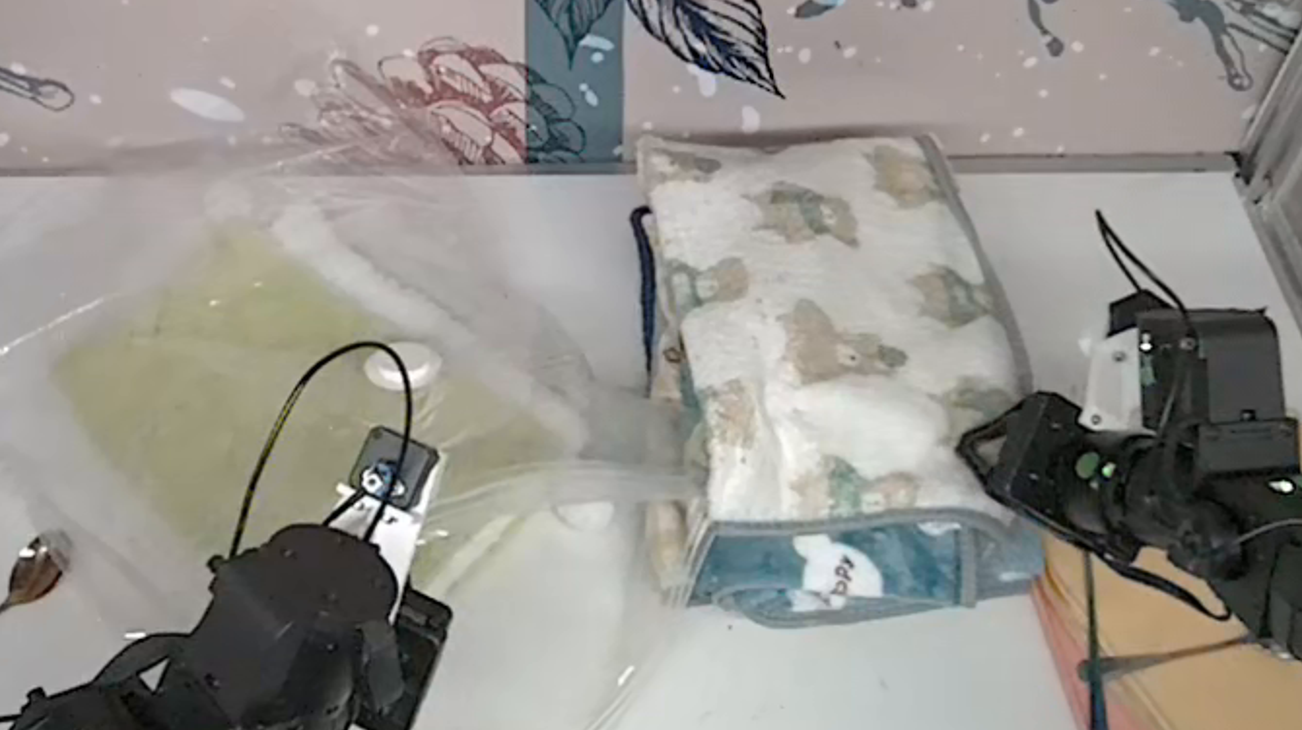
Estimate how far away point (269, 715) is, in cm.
55.6
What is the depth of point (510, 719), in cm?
91.2
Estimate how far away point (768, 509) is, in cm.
86.6
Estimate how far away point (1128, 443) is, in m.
0.762
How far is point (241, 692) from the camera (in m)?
0.539
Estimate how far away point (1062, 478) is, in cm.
78.3
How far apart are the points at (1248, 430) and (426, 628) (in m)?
0.405
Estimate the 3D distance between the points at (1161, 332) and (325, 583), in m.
0.435
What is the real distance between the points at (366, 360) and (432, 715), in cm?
24.5
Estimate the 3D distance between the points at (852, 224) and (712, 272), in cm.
11.9
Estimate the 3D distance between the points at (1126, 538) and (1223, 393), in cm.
10.9
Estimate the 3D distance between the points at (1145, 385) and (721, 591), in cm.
29.6
